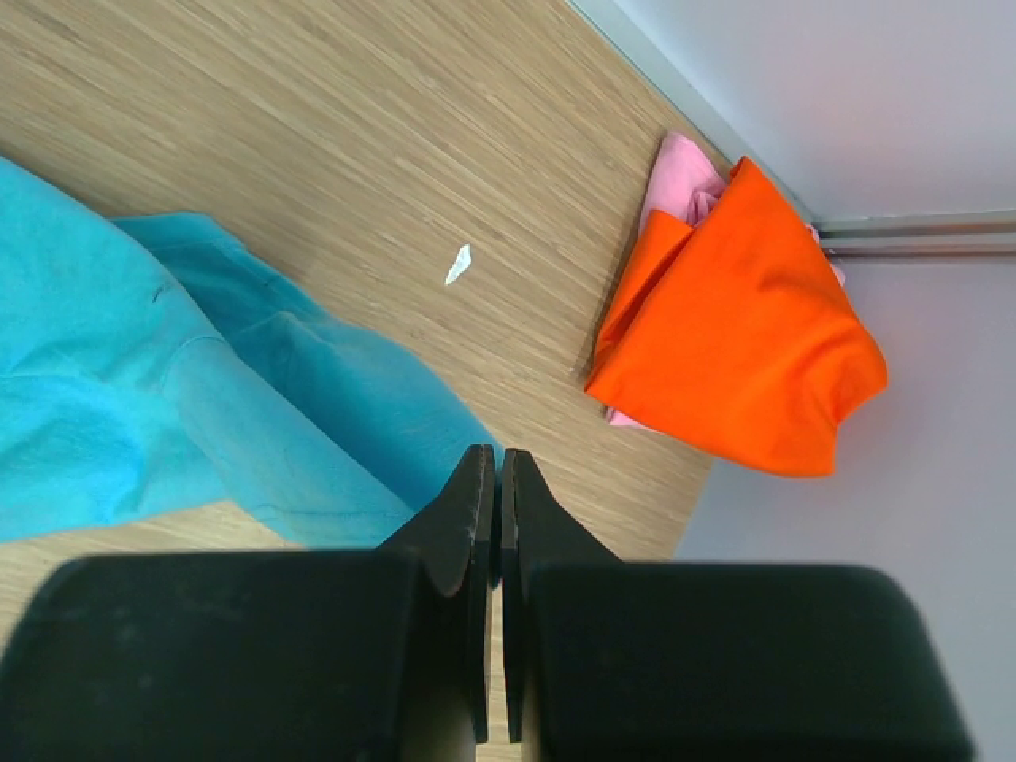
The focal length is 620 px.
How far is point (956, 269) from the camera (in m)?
0.506
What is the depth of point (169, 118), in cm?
30.9
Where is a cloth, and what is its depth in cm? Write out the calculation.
Pixel: (735, 350)
Edge pixels: (627, 263), (887, 371)
Size in pixels = √((887 − 627)² + (371 − 263)²) = 282 px
Physical size ≈ 21.5 cm
Distance from the camera = focal length × physical size ÷ size in pixels = 620 × 21.5 ÷ 282 = 47.3 cm
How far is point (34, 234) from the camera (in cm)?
25.9
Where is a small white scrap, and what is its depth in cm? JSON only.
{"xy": [464, 261], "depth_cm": 40.3}
